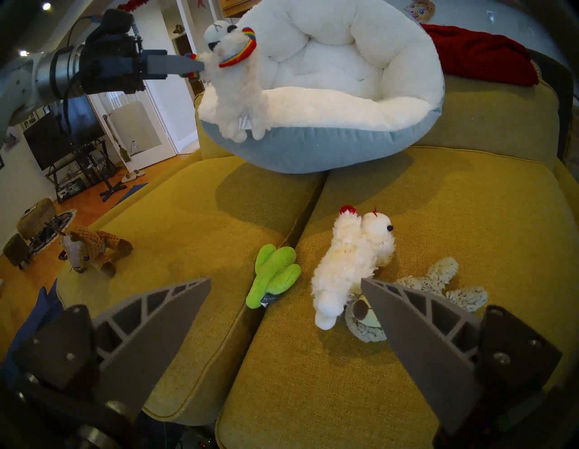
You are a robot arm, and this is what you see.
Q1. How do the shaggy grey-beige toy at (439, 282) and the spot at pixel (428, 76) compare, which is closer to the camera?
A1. Pretty sure it's the shaggy grey-beige toy at (439, 282).

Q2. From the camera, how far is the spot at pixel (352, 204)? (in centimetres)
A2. Close to 40.1 cm.

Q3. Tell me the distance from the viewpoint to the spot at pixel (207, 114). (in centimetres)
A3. Around 41.8 cm.

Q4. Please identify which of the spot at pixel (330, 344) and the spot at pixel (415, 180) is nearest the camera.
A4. The spot at pixel (330, 344) is nearer the lens.

